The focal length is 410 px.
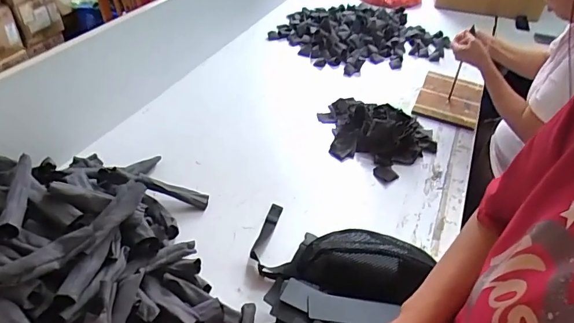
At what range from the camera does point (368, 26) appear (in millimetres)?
1586

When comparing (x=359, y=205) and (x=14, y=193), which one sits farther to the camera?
(x=359, y=205)

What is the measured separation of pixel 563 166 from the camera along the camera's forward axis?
301 millimetres

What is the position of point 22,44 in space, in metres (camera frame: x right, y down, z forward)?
(-1.531, -0.674, 2.397)

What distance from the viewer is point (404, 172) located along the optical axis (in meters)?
1.027

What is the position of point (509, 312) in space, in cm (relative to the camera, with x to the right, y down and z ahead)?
(15.1, 10.2, 28.0)

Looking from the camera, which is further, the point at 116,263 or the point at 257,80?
the point at 257,80

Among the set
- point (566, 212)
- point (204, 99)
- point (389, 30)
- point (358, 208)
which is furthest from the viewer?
point (389, 30)

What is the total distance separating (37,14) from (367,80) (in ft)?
6.925

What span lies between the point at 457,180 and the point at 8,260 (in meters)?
0.928

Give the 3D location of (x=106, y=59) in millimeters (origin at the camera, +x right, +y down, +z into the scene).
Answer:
(-511, -289, 1171)

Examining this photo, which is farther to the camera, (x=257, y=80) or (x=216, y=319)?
(x=257, y=80)

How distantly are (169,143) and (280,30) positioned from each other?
61.4 centimetres

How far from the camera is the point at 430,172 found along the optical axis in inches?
41.06

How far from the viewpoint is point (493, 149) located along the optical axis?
1.197m

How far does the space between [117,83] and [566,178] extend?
4.258ft

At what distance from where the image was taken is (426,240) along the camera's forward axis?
0.866 metres

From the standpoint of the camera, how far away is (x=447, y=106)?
4.170 ft

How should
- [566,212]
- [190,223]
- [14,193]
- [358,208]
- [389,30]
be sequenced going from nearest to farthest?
[566,212], [14,193], [190,223], [358,208], [389,30]

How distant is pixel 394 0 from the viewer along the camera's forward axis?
1916 millimetres

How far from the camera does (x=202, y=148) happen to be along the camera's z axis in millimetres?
1500

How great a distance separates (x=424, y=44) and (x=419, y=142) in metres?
0.658

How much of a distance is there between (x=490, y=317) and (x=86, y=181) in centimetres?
69.6
